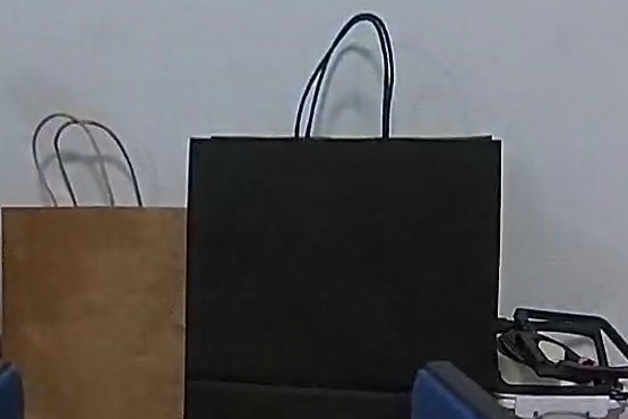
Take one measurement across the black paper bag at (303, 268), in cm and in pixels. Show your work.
Real span ≈ 24.9 cm
Endpoints: (187, 265), (497, 275)
Span in pixels = √((497 - 187)² + (275 - 265)²) = 310 px
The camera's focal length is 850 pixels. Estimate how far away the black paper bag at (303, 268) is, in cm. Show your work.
Depth = focal length × real span / span in pixels = 850 × 24.9 / 310 = 68.3 cm
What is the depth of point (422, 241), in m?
0.63
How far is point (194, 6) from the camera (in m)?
0.79
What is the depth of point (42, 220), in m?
0.80
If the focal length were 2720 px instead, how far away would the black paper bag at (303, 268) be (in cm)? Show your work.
Depth = focal length × real span / span in pixels = 2720 × 24.9 / 310 = 218.5 cm
